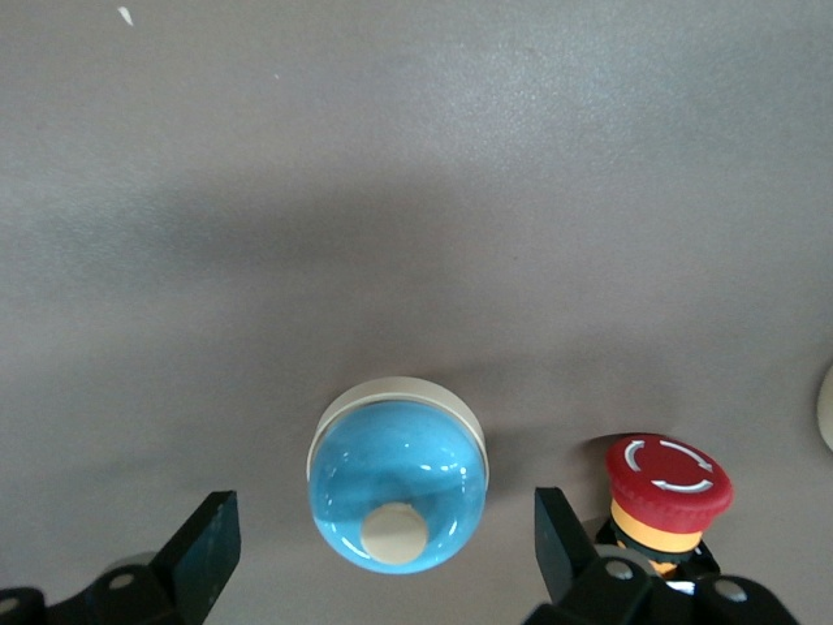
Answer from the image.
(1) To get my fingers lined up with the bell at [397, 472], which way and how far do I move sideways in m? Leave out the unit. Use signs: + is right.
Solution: 0.004
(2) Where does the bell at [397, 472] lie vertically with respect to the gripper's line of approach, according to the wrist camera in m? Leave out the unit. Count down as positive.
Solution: -0.015
